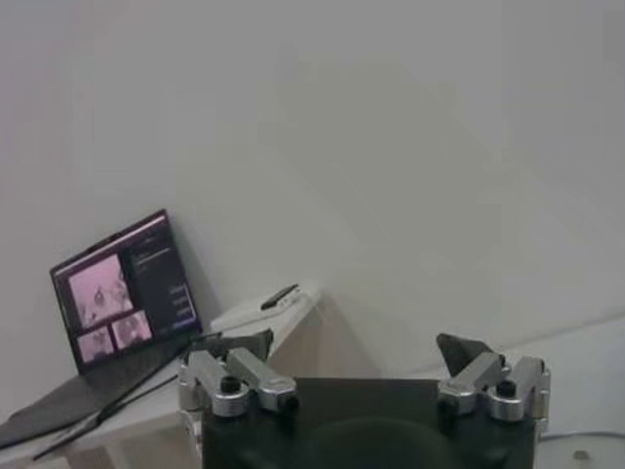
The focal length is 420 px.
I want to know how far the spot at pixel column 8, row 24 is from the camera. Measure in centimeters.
About 89.2 cm.

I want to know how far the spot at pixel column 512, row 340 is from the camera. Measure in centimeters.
About 65.1 cm.

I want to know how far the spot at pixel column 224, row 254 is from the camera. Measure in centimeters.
About 81.0 cm.

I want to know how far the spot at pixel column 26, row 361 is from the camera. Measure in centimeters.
About 107.8 cm.

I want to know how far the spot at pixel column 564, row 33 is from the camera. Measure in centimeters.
About 54.5 cm.

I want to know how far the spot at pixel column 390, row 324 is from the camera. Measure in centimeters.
About 72.0 cm.

